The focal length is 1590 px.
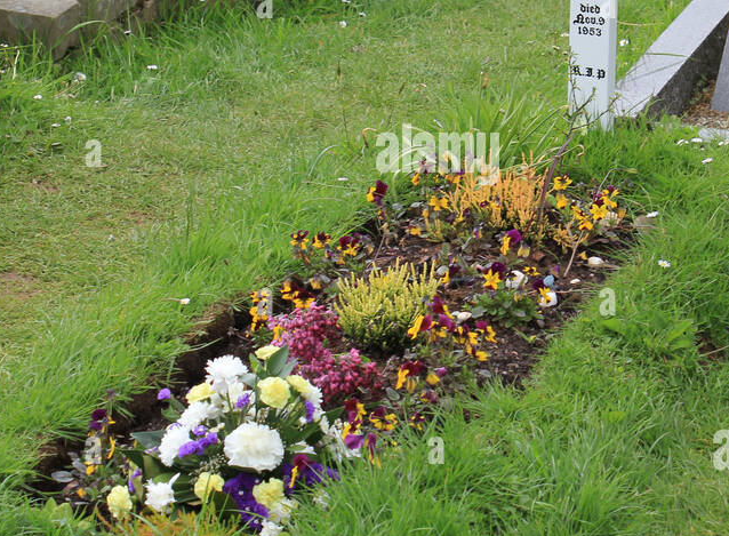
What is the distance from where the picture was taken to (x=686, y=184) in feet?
17.3

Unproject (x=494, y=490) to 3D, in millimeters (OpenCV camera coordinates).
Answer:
(317, 544, 3907)

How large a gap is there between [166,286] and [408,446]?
1067 millimetres

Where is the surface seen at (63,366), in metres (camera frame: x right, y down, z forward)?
(-0.82, 0.27, 4.41)

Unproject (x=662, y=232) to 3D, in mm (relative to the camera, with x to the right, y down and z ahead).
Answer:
(943, -112, 5012)

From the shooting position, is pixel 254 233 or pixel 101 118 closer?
pixel 254 233

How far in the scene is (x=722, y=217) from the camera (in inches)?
200

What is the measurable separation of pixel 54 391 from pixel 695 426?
5.76 ft

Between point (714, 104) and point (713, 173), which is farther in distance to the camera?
point (714, 104)

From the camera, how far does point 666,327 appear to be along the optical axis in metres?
4.61

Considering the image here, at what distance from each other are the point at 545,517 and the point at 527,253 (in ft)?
4.22

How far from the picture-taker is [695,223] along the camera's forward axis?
5.01m

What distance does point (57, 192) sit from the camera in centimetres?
567

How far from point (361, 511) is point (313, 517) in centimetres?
14

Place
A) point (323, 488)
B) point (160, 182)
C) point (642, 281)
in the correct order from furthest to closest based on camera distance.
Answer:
point (160, 182) → point (642, 281) → point (323, 488)

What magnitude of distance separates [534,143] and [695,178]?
56 cm

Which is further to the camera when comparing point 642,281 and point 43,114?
point 43,114

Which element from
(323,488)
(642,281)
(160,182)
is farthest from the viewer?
(160,182)

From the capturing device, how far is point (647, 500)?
4.08 m

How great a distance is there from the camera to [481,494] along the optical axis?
391 cm

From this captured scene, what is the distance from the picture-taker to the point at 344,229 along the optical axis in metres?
5.13

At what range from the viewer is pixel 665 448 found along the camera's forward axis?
169 inches

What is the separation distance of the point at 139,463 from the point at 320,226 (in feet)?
4.37
